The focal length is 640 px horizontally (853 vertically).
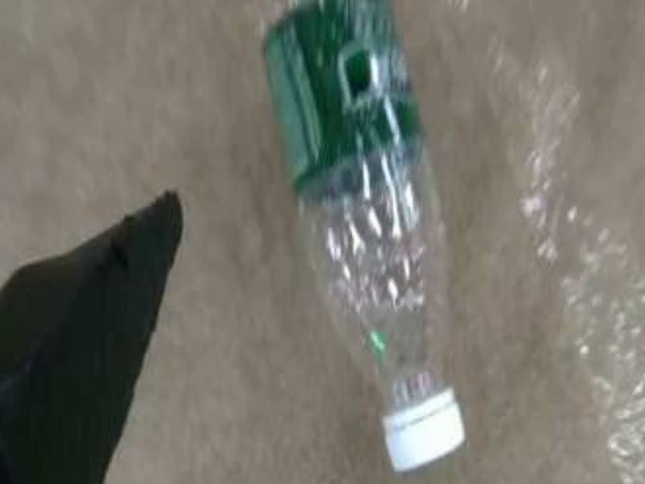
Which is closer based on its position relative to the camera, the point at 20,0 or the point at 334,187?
the point at 334,187

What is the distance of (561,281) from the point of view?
28.4 centimetres

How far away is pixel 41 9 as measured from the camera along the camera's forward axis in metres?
0.350

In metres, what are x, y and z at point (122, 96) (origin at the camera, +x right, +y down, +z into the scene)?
(-0.100, -0.056, 0.335)

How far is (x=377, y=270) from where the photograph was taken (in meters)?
0.259

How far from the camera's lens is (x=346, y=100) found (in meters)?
0.254

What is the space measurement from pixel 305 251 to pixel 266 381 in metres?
0.049

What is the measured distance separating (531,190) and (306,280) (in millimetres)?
111

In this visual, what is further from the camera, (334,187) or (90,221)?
(90,221)

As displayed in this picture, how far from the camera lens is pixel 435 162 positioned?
301 millimetres

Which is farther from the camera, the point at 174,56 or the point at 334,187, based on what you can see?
the point at 174,56

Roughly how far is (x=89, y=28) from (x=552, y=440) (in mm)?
276

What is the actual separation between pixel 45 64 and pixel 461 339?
23.7 centimetres

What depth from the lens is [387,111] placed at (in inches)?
10.09

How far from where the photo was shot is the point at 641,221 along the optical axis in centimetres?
28.0

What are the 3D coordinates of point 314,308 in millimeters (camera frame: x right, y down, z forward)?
(-2, 23, 305)

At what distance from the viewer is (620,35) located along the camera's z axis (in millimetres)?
290

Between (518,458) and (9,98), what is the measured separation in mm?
287

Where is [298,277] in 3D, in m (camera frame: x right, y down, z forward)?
(-0.010, 0.013, 0.308)

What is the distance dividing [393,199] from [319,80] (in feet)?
0.152

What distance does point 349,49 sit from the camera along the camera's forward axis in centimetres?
25.6
